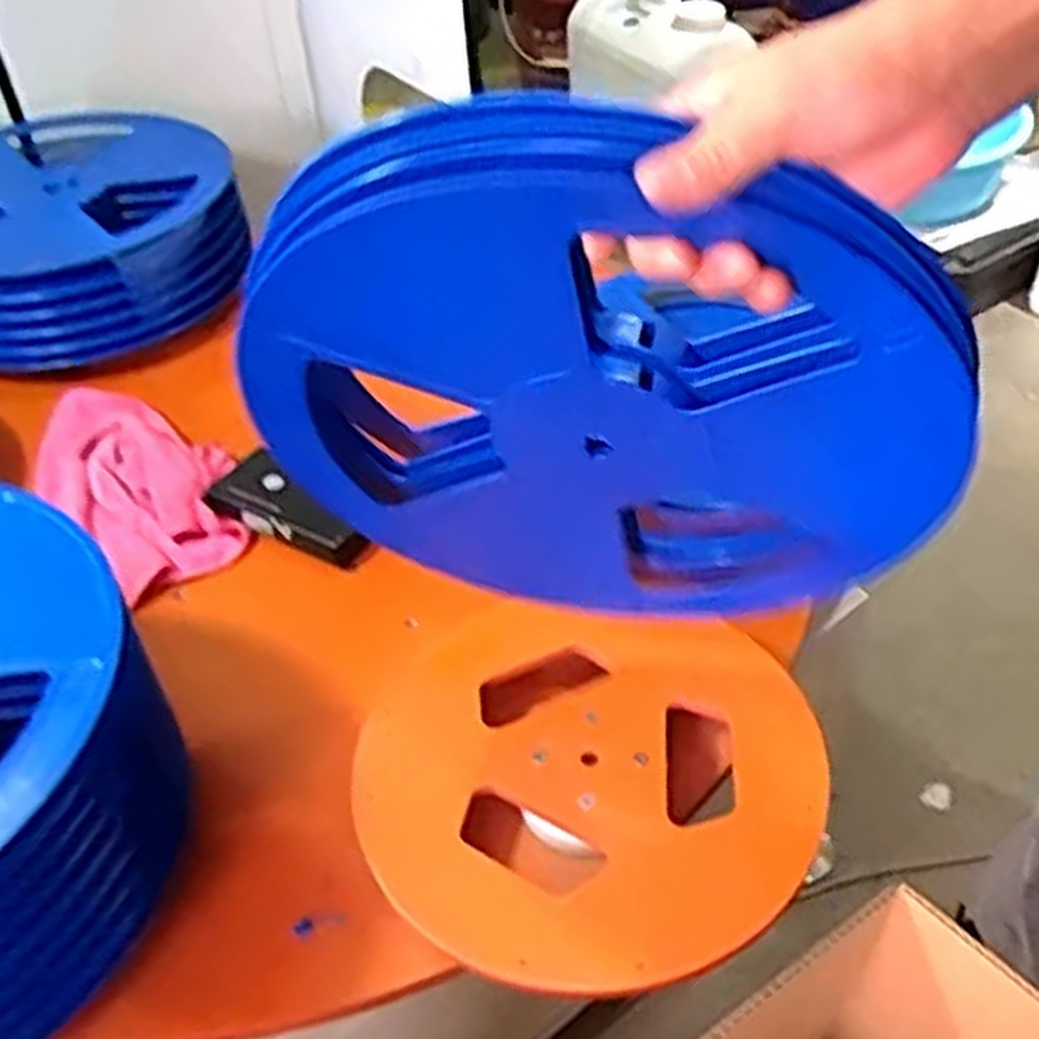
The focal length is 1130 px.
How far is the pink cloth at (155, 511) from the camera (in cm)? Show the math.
Opposite edges: (67, 390), (216, 572)
Actual size ≈ 19.0 cm
Apparent size = √((216 − 67)² + (572 − 390)²) = 235 px
Distance from the camera = focal length × actual size / apparent size = 1130 × 19.0 / 235 = 91.4 cm
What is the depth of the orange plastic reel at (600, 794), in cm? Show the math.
Opposite edges: (349, 797), (829, 797)
Actual size ≈ 28.5 cm
Apparent size = 829 − 349 = 480 px
Distance from the camera = focal length × actual size / apparent size = 1130 × 28.5 / 480 = 67.1 cm
